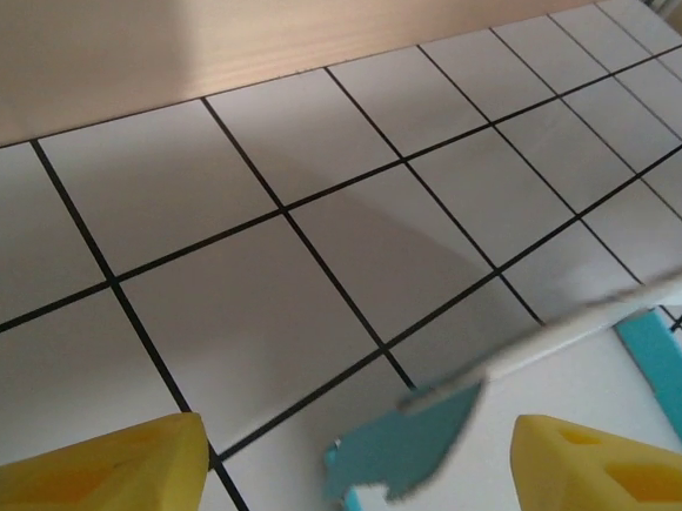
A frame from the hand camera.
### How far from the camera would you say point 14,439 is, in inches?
Approximately 7.3 in.

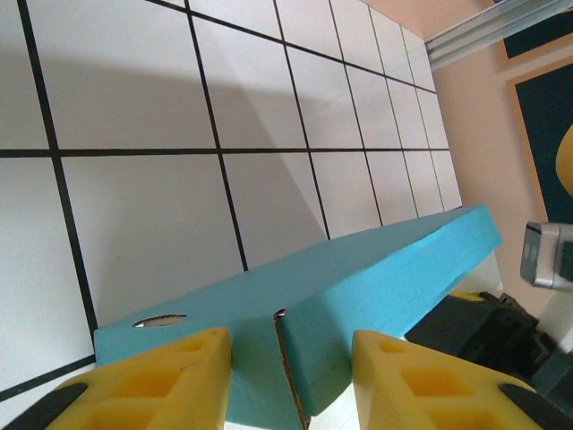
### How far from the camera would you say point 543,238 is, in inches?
Approximately 8.3 in.

